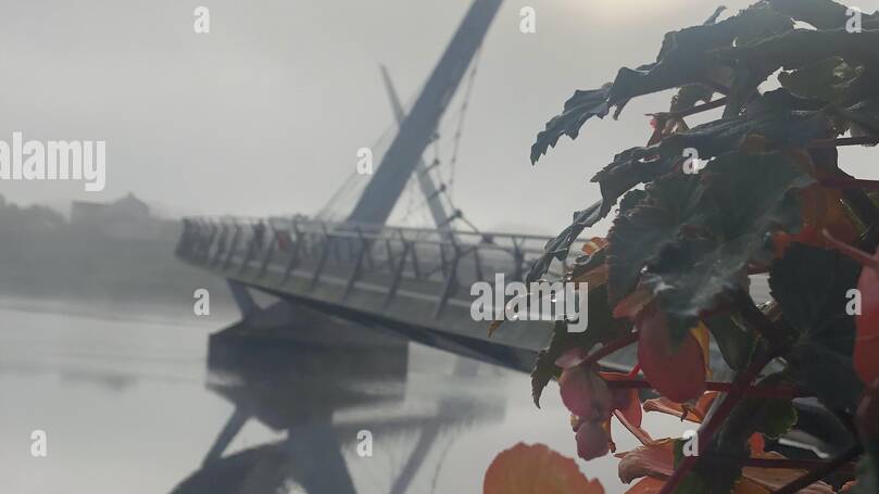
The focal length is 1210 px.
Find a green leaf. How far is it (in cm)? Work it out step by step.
Location: (667, 71)
Edge pixels: (530, 152), (778, 16)
Apparent span = √((778 - 530)² + (152 - 16)²) = 283 px
True span ≈ 6.7 cm
Distance from the camera = focal length · true span / apparent span = 1210 · 6.7 / 283 = 28.6 cm
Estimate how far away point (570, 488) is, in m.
0.244
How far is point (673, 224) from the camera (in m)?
0.256
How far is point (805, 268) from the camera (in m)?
0.253
